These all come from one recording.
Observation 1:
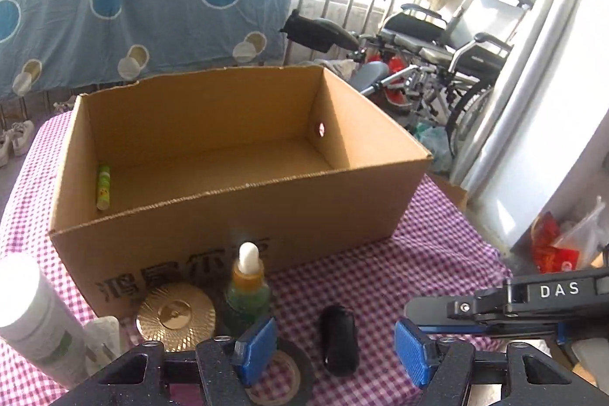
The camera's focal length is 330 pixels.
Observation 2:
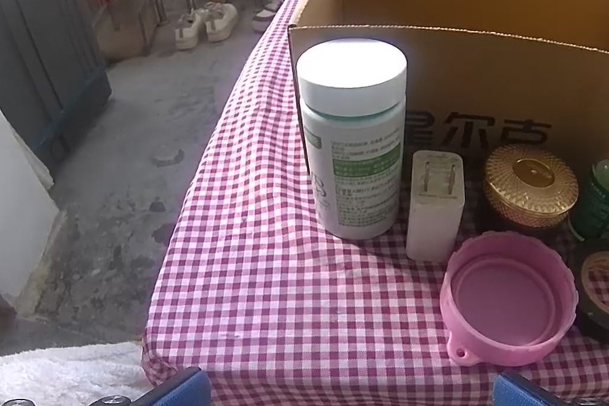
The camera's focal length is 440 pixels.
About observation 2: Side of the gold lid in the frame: right.
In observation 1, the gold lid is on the left.
